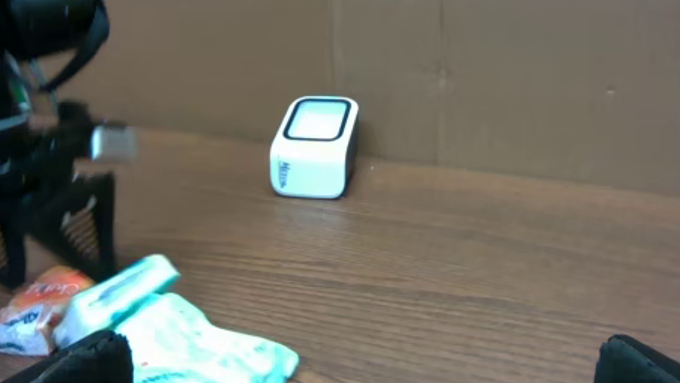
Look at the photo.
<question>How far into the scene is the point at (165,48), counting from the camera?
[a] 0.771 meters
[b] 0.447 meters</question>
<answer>[a] 0.771 meters</answer>
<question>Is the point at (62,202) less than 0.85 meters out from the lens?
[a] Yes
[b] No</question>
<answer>[a] Yes</answer>
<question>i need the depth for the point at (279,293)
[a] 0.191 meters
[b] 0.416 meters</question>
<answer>[b] 0.416 meters</answer>
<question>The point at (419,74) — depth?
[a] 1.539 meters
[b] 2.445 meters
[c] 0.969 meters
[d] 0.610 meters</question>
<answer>[d] 0.610 meters</answer>
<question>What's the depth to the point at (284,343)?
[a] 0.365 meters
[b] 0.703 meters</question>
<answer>[a] 0.365 meters</answer>
